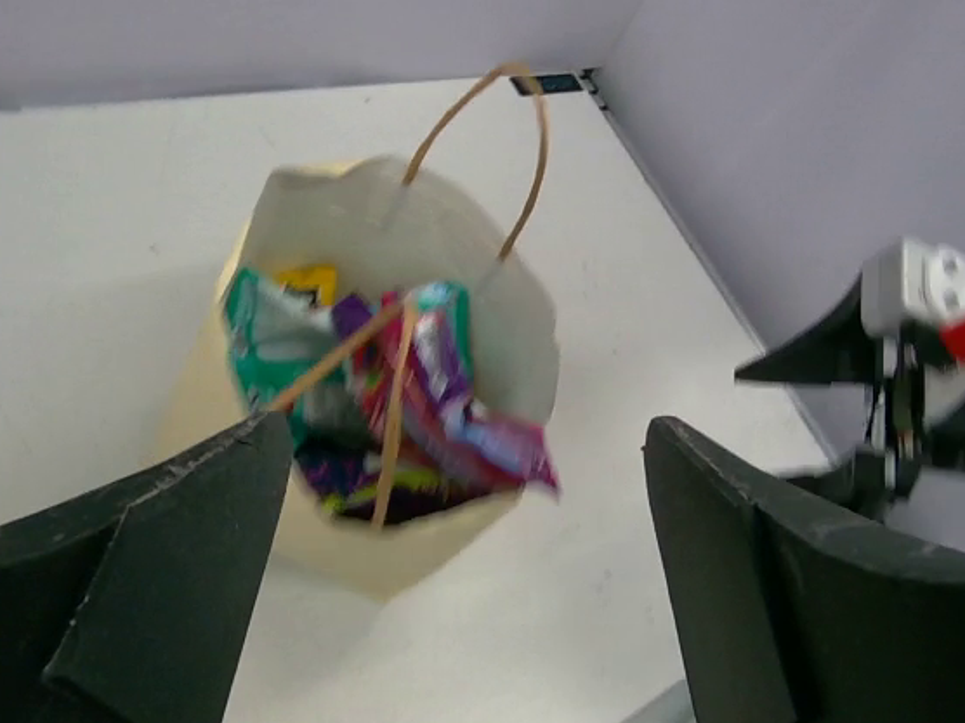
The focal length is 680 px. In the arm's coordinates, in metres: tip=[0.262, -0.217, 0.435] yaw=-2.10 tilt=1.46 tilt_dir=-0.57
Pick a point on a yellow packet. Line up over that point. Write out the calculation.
Yellow packet: at (308, 283)
Going straight down, the gripper lands at: (259, 672)
Offset right in the picture ≈ -0.024 m, ignoring height (the point only appears right of the landing spot because of the viewpoint)
Offset up in the picture ≈ 0.226 m
Picture right, in the arm's axes = (cos(yaw), sin(yaw)) = (cos(-2.10), sin(-2.10)) = (-0.505, -0.863)
Picture up, in the arm's axes = (-sin(yaw), cos(yaw)) = (0.863, -0.505)
Move = offset right * picture right + offset up * picture up = -0.024 * (-0.505, -0.863) + 0.226 * (0.863, -0.505) = (0.207, -0.093) m
Target = tip + move = (0.262, -0.217) + (0.207, -0.093) = (0.469, -0.310) m
Distance to move = sqrt(0.207^2 + (-0.093)^2) = 0.227 m
Already lined up (within 0.02 m)? 0.227 >= 0.02, so no
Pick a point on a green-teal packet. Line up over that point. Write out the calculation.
Green-teal packet: at (264, 333)
Going straight down, the gripper lands at: (259, 672)
Offset right in the picture ≈ -0.045 m
Offset up in the picture ≈ 0.181 m
Picture right, in the arm's axes = (cos(yaw), sin(yaw)) = (cos(-2.10), sin(-2.10)) = (-0.505, -0.863)
Picture up, in the arm's axes = (-sin(yaw), cos(yaw)) = (0.863, -0.505)
Move = offset right * picture right + offset up * picture up = -0.045 * (-0.505, -0.863) + 0.181 * (0.863, -0.505) = (0.179, -0.053) m
Target = tip + move = (0.262, -0.217) + (0.179, -0.053) = (0.441, -0.270) m
Distance to move = sqrt(0.179^2 + (-0.053)^2) = 0.187 m
Already lined up (within 0.02 m)? 0.187 >= 0.02, so no
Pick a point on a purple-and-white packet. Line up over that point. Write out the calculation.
Purple-and-white packet: at (441, 364)
Going straight down, the gripper lands at: (259, 672)
Offset right in the picture ≈ 0.042 m
Offset up in the picture ≈ 0.115 m
Picture right, in the arm's axes = (cos(yaw), sin(yaw)) = (cos(-2.10), sin(-2.10)) = (-0.505, -0.863)
Picture up, in the arm's axes = (-sin(yaw), cos(yaw)) = (0.863, -0.505)
Move = offset right * picture right + offset up * picture up = 0.042 * (-0.505, -0.863) + 0.115 * (0.863, -0.505) = (0.078, -0.094) m
Target = tip + move = (0.262, -0.217) + (0.078, -0.094) = (0.340, -0.311) m
Distance to move = sqrt(0.078^2 + (-0.094)^2) = 0.122 m
Already lined up (within 0.02 m)? 0.122 >= 0.02, so no
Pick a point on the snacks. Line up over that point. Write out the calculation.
Snacks: at (407, 390)
Going straight down, the gripper lands at: (259, 672)
Offset right in the picture ≈ 0.027 m
Offset up in the picture ≈ 0.099 m
Picture right, in the arm's axes = (cos(yaw), sin(yaw)) = (cos(-2.10), sin(-2.10)) = (-0.505, -0.863)
Picture up, in the arm's axes = (-sin(yaw), cos(yaw)) = (0.863, -0.505)
Move = offset right * picture right + offset up * picture up = 0.027 * (-0.505, -0.863) + 0.099 * (0.863, -0.505) = (0.072, -0.073) m
Target = tip + move = (0.262, -0.217) + (0.072, -0.073) = (0.334, -0.290) m
Distance to move = sqrt(0.072^2 + (-0.073)^2) = 0.103 m
Already lined up (within 0.02 m)? 0.103 >= 0.02, so no
